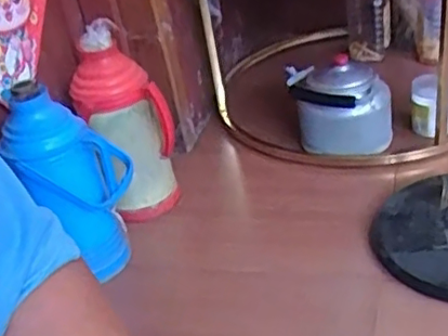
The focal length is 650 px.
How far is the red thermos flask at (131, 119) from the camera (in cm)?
124.0
